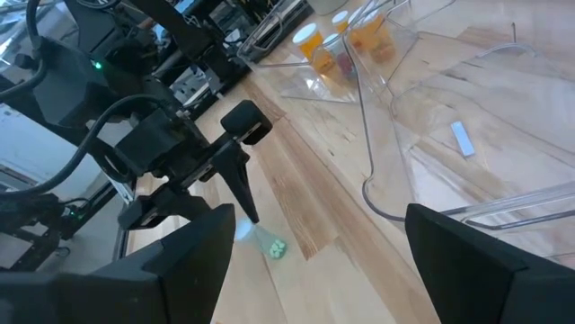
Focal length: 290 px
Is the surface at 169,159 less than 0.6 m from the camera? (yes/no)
yes
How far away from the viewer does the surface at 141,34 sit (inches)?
Estimated at 12.3 in.
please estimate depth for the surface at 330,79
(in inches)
Around 19.0 in.
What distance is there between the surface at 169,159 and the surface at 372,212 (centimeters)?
20.6 cm
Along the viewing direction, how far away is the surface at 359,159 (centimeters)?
Its depth is about 34.2 cm.
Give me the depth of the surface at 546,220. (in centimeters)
About 20.4 cm from the camera.
